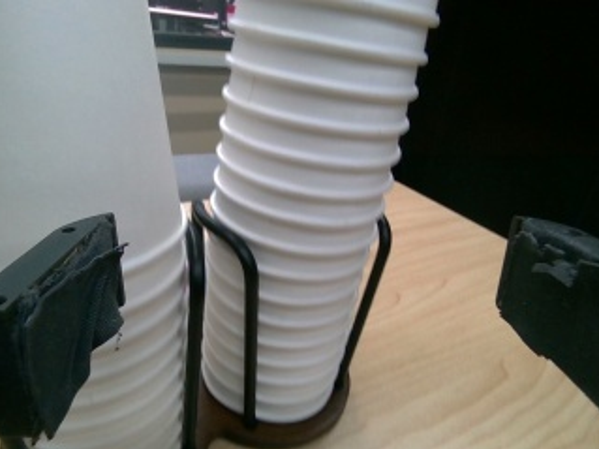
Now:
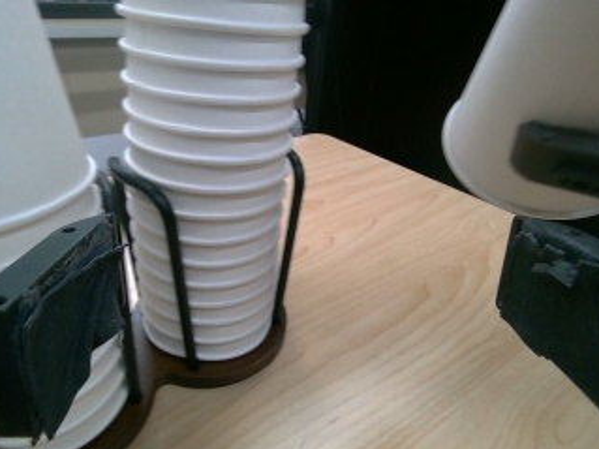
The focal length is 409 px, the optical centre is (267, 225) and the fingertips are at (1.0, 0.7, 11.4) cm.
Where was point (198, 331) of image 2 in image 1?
[260, 386]
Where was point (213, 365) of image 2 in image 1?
[270, 426]
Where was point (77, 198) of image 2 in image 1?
[168, 252]
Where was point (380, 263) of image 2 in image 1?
[450, 331]
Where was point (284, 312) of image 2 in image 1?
[348, 375]
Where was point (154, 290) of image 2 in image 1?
[224, 343]
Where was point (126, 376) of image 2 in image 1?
[183, 429]
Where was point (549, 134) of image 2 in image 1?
out of view
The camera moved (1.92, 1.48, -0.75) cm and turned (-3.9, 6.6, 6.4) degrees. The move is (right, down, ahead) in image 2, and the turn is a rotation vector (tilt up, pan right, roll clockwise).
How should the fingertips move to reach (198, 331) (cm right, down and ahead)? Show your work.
Same point in image 1: (260, 386)
Lens distortion: small
Without the rotation = (260, 386) rotated by (3.9, -6.6, -6.4) degrees = (230, 358)
Parallax in x = 230 − 198 = 32 px
Pixels from centre = 230 − 267 = -37 px
Depth = (focal length × move right − pixels from centre × move ahead) / parallax = (409 × 1.92 − (-37) × (-0.75)) / 32 = (785.28 − 27.75) / 32 = 757.53 / 32 = 23.7 cm
Right of the camera = (x − centre x) × depth / focal length = (198 − 267) × 23.7 / 409 = -4.0 cm
Down from the camera = (y − centre y) × depth / focal length = (331 − 225) × 23.7 / 409 = 6.1 cm
Offset = (right, down, depth) − fingertips = (-4.0, 6.1, 23.7) − (1.0, 0.7, 11.4) = (-5.0, 5.4, 12.3) cm
Would closing now pinch that exact spot? no
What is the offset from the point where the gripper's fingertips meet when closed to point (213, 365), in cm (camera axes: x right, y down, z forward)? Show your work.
Same point in image 1: (270, 426)
Lens distortion: small
Without the rotation = (270, 426) rotated by (3.9, -6.6, -6.4) degrees = (244, 394)
Parallax in x = 244 − 213 = 31 px
Pixels from centre = 244 − 267 = -23 px
Depth = (focal length × move right − pixels from centre × move ahead) / parallax = (409 × 1.92 − (-23) × (-0.75)) / 31 = (785.28 − 17.25) / 31 = 768.03 / 31 = 24.8 cm
Right of the camera = (x − centre x) × depth / focal length = (213 − 267) × 24.8 / 409 = -3.3 cm
Down from the camera = (y − centre y) × depth / focal length = (365 − 225) × 24.8 / 409 = 8.5 cm
Offset = (right, down, depth) − fingertips = (-3.3, 8.5, 24.8) − (1.0, 0.7, 11.4) = (-4.3, 7.8, 13.4) cm
Would closing now pinch that exact spot? no
